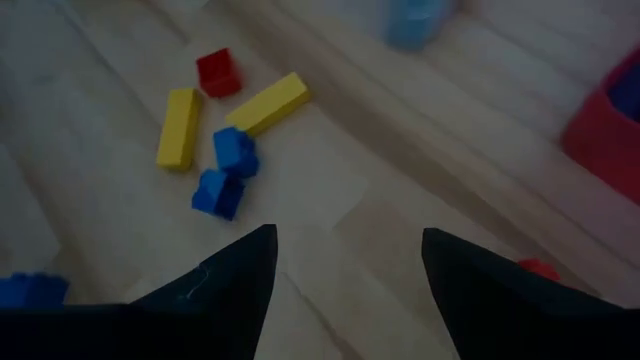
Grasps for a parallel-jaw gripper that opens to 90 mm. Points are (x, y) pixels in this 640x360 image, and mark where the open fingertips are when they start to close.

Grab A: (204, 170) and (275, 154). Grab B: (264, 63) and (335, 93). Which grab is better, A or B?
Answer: A

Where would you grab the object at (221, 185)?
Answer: [[207, 136], [282, 171]]

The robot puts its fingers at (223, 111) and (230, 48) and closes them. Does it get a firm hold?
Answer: Yes

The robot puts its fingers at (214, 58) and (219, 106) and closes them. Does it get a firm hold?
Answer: Yes

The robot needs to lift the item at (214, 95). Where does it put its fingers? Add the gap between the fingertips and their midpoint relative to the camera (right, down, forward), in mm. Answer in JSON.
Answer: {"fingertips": [[198, 89], [251, 68]], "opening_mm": 54, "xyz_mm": [-91, -95, 300]}

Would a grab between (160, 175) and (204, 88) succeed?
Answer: No

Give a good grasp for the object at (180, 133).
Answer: [[151, 126], [219, 131]]

